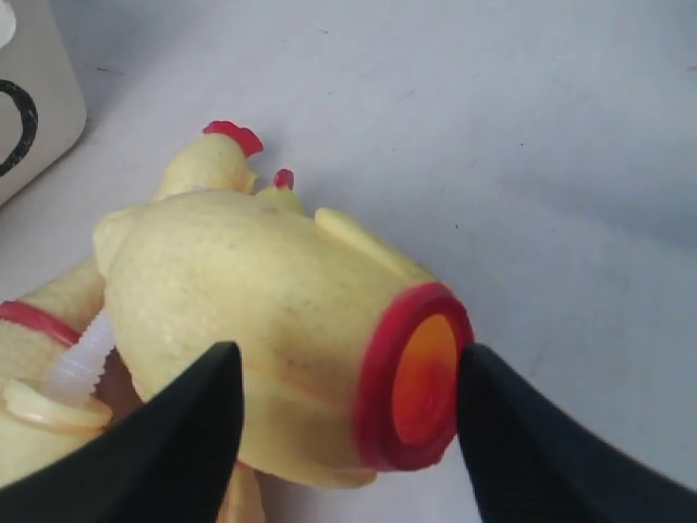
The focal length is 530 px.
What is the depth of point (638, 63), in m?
0.465
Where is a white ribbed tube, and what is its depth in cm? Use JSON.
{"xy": [76, 373], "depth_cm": 20.4}
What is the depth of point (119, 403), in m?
0.263
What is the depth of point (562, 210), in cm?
35.9
